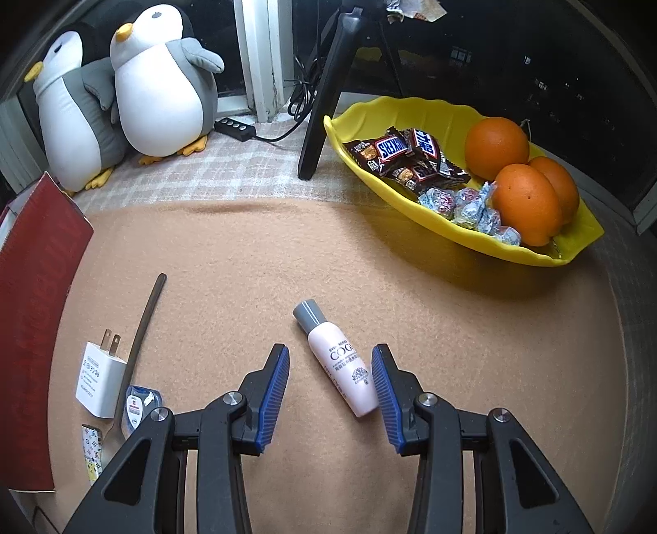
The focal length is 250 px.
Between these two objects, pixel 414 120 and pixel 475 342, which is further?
pixel 414 120

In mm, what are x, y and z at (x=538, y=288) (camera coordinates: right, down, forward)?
(187, 3, 171)

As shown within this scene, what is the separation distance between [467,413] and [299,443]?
96mm

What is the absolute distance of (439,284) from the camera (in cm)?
17.0

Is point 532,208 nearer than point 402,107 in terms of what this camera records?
Yes

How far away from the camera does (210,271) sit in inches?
6.70

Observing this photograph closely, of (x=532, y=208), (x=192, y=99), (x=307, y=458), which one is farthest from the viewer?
(x=192, y=99)

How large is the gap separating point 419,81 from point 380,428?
14.98 inches

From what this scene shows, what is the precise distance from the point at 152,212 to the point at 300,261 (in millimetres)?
165

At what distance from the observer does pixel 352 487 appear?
11.2 cm

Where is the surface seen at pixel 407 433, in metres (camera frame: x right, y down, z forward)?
(0.024, 0.045, 0.066)

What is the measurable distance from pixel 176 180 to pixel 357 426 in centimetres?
27.8

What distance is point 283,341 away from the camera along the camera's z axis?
151 millimetres

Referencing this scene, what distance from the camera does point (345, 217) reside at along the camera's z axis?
0.194 metres

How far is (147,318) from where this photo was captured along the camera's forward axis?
151 mm

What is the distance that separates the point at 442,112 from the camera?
0.710ft

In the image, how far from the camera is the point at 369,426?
12.9 cm

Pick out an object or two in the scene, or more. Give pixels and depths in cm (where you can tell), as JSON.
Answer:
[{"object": "tripod leg", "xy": [320, 103], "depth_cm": 16.7}, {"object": "white charger", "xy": [99, 380]}, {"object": "patterned strip", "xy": [93, 452]}, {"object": "dark stick", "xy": [144, 329], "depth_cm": 14.7}, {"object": "grey cap", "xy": [311, 316], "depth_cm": 14.2}, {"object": "yellow dish", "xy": [411, 111], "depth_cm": 21.5}]
